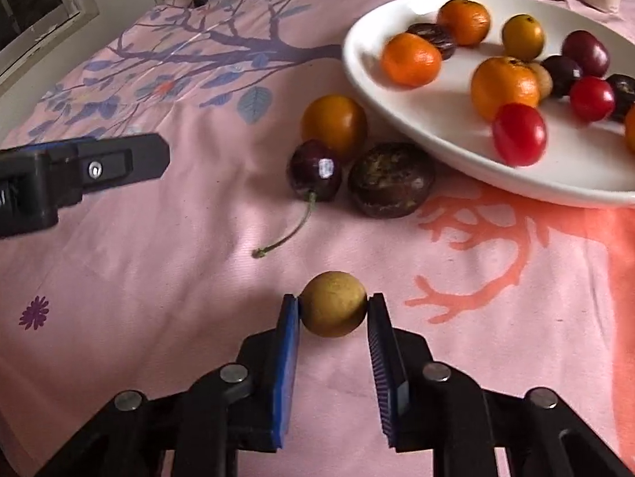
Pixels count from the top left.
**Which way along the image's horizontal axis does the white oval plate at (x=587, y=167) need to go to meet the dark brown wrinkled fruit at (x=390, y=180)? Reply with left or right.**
left

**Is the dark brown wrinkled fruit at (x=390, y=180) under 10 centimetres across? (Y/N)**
Y

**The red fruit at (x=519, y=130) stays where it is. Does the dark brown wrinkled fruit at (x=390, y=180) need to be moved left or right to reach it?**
right

